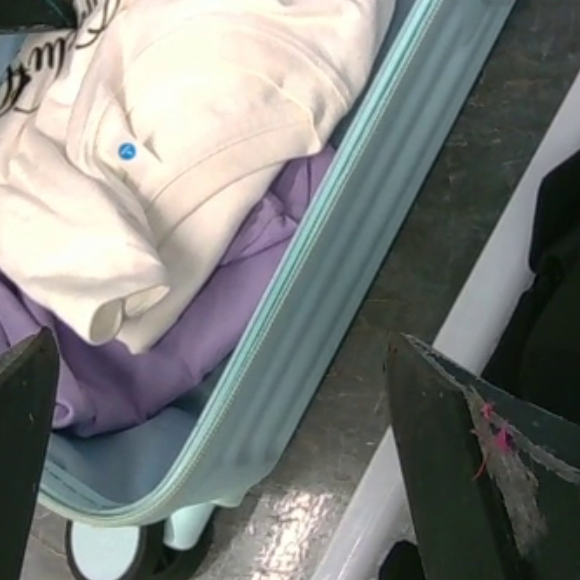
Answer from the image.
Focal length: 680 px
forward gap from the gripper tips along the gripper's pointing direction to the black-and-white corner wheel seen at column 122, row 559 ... 0.015 m
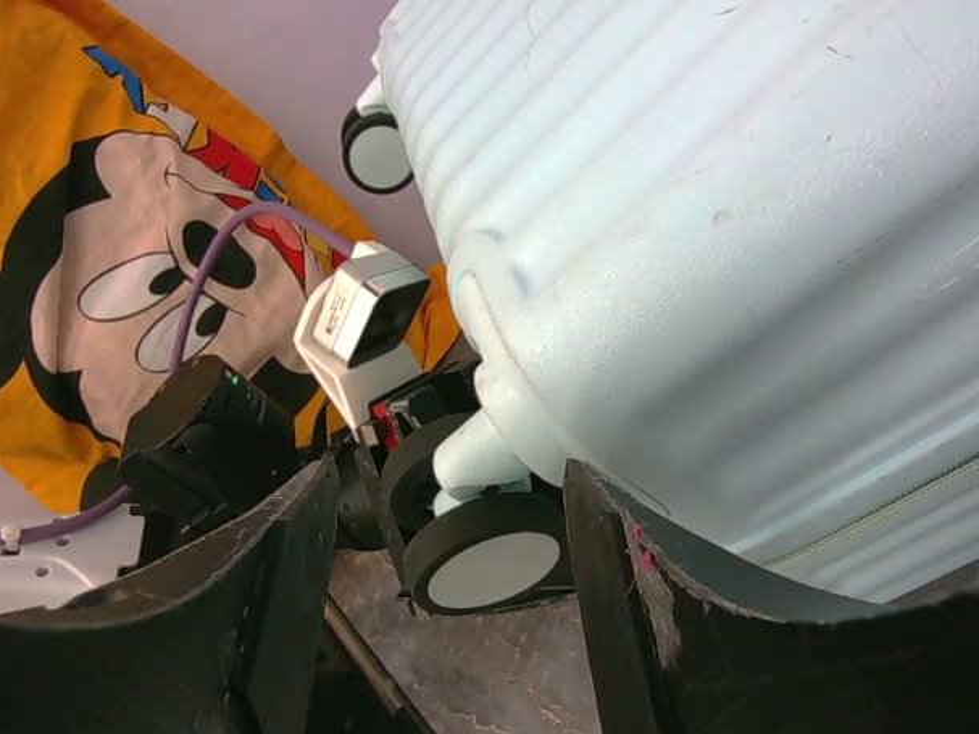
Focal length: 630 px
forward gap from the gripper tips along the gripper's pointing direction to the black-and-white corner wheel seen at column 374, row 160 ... 0.332 m
